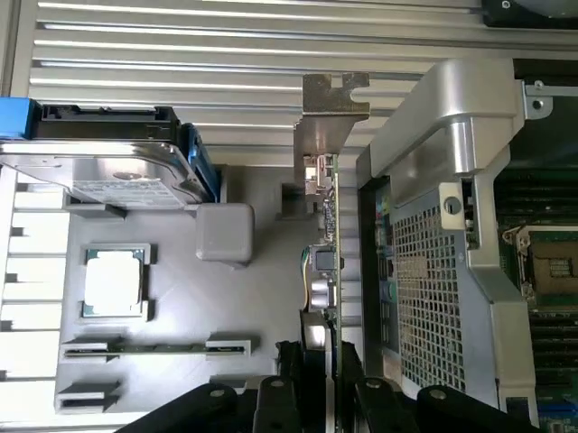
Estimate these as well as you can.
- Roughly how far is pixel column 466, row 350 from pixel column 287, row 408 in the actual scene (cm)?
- ~12.5 cm
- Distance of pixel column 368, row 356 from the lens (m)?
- ~0.299 m
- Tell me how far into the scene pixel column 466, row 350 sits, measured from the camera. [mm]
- ~172 mm
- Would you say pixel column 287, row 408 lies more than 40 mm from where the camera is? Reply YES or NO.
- YES
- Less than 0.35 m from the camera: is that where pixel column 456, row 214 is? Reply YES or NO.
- YES
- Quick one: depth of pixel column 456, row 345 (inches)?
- ~7.1 in
